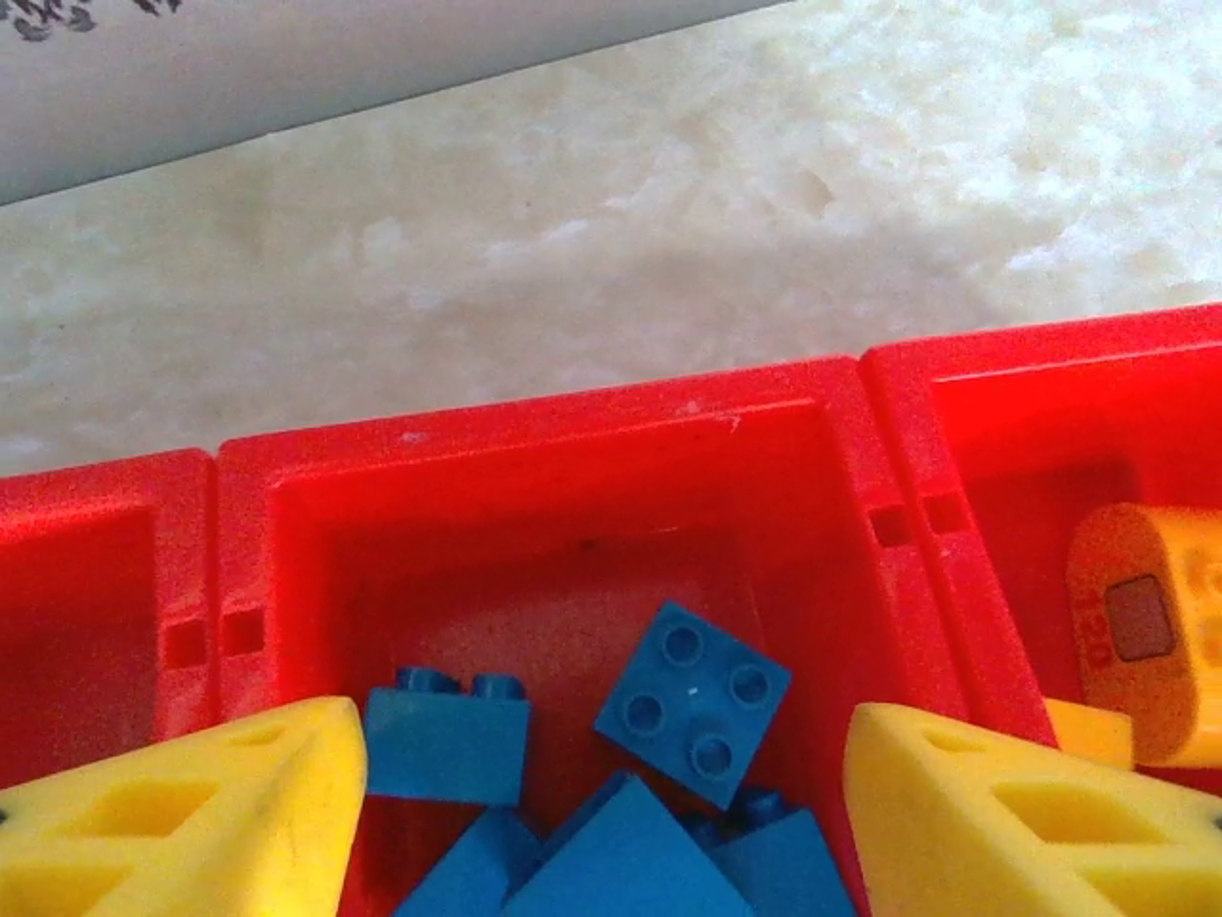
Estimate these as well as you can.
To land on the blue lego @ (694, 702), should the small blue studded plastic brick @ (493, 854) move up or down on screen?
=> Up
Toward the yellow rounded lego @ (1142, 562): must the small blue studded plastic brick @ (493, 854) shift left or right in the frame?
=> Right
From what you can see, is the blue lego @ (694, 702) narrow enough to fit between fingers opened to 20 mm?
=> No
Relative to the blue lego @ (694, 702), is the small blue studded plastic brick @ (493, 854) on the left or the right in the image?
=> Left
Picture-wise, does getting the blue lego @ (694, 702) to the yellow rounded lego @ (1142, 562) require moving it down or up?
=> Up
